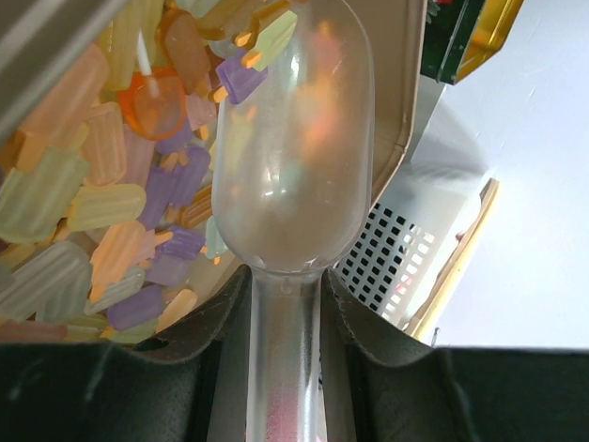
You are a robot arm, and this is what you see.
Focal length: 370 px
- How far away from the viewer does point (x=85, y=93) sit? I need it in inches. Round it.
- 4 inches
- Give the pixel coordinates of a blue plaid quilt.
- not in this picture
